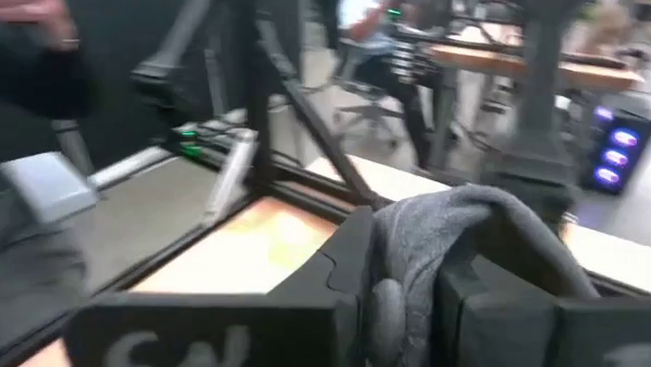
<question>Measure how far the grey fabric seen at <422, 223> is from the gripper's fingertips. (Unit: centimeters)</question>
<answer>2.6</answer>
